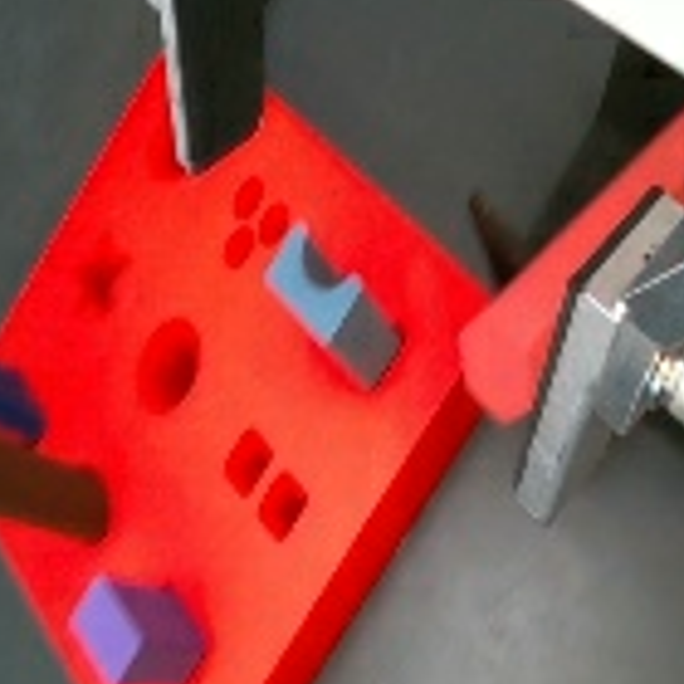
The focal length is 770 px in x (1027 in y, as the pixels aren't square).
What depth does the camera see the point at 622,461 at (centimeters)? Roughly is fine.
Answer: About 34 cm.
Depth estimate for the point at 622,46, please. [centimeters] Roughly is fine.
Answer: About 36 cm.
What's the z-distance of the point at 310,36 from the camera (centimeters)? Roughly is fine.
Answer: About 46 cm.
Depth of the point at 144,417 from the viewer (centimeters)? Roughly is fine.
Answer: About 38 cm.
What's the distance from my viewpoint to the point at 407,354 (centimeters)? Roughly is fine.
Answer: About 34 cm.
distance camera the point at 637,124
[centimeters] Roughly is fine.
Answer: About 37 cm.
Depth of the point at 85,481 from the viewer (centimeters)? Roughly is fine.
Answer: About 37 cm.
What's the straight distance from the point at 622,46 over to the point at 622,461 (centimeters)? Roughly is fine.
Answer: About 14 cm.
